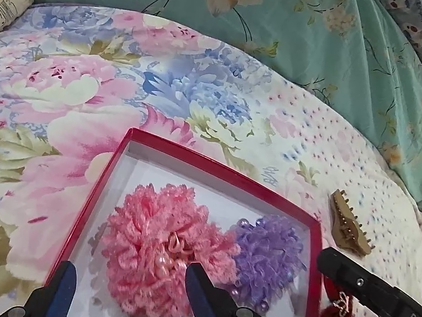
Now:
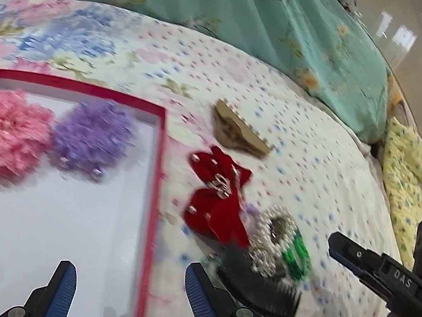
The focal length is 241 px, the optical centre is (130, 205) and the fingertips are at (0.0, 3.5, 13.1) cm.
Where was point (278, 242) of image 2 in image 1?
out of view
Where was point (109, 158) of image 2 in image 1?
[277, 292]
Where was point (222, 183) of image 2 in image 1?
[343, 301]
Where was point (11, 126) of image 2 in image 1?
[189, 256]
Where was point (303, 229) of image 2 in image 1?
out of view
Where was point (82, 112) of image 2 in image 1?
[260, 234]
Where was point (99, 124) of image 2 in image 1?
[274, 249]
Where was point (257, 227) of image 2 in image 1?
out of view
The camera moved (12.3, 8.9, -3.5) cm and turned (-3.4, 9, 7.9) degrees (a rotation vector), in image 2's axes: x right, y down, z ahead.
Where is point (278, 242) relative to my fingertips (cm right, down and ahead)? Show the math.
Same point in image 1: out of view, so can't triangulate
Depth ~ 23.9 cm
Right of the camera ~ 17.1 cm
Down from the camera ~ 4.2 cm
Offset = (right, down, depth) - fingertips = (17.1, 4.2, 23.9) - (0.0, 3.5, 13.1) = (17.1, 0.7, 10.8) cm
Is that point where the fingertips would close? no
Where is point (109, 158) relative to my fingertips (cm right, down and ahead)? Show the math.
Same point in image 1: (277, 292)
Lens distortion: too large to triangulate
Depth ~ 22.0 cm
Right of the camera = (x - centre x) * depth / focal length = (109 - 130) * 22.0 / 241 = -1.9 cm
Down from the camera = (y - centre y) * depth / focal length = (158 - 205) * 22.0 / 241 = -4.3 cm
Offset = (right, down, depth) - fingertips = (-1.9, -4.3, 22.0) - (0.0, 3.5, 13.1) = (-1.9, -7.8, 8.9) cm
Is that point where the fingertips would close? no
